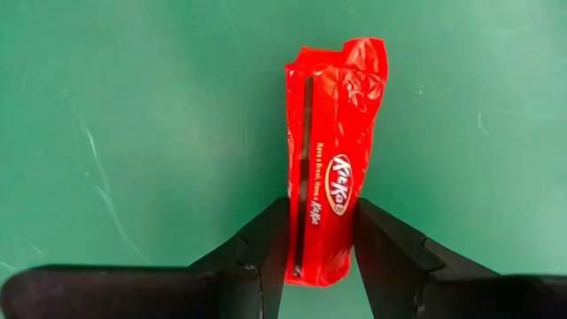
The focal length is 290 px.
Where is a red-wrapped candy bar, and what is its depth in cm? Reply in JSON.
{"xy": [335, 80], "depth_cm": 8.3}
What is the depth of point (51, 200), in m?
0.109
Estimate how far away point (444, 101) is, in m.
0.109
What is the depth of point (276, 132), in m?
0.108
